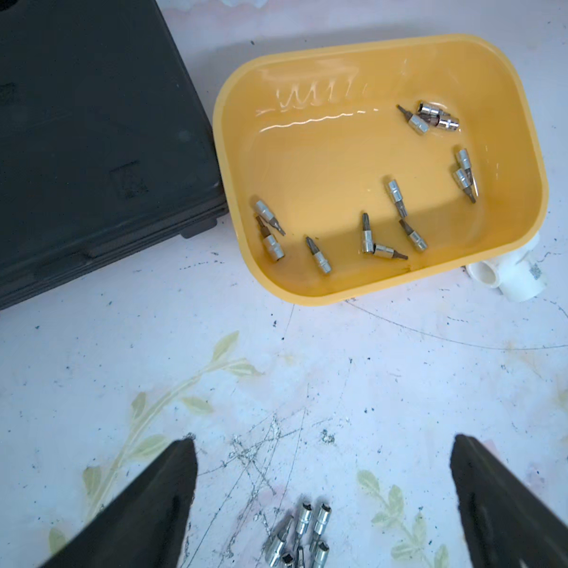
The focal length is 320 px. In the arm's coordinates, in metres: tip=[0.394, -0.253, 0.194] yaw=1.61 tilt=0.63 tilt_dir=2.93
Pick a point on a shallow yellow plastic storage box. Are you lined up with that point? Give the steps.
Shallow yellow plastic storage box: at (315, 137)
Going straight down, the gripper lands at: (286, 371)
Error right in the picture: about 0.023 m
Error up in the picture: about 0.190 m
Picture right, in the arm's axes = (cos(yaw), sin(yaw)) = (cos(1.61), sin(1.61)) = (-0.039, 0.999)
Picture up, in the arm's axes = (-sin(yaw), cos(yaw)) = (-0.999, -0.039)
Move = error right * picture right + error up * picture up = 0.023 * (-0.039, 0.999) + 0.190 * (-0.999, -0.039) = (-0.191, 0.016) m
New position = tip + move = (0.394, -0.253) + (-0.191, 0.016) = (0.203, -0.237) m
Distance to move = sqrt((-0.191)^2 + 0.016^2) = 0.192 m
Lined up (within 0.02 m)? 0.192 >= 0.02, so no
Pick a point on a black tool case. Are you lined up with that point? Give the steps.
Black tool case: at (47, 164)
Going straight down, the gripper lands at: (286, 371)
Error right in the picture: about -0.145 m
Error up in the picture: about 0.124 m
Picture right, in the arm's axes = (cos(yaw), sin(yaw)) = (cos(1.61), sin(1.61)) = (-0.039, 0.999)
Picture up, in the arm's axes = (-sin(yaw), cos(yaw)) = (-0.999, -0.039)
Move = error right * picture right + error up * picture up = -0.145 * (-0.039, 0.999) + 0.124 * (-0.999, -0.039) = (-0.118, -0.150) m
New position = tip + move = (0.394, -0.253) + (-0.118, -0.150) = (0.276, -0.403) m
Distance to move = sqrt((-0.118)^2 + (-0.150)^2) = 0.191 m
Lined up (within 0.02 m)? 0.191 >= 0.02, so no
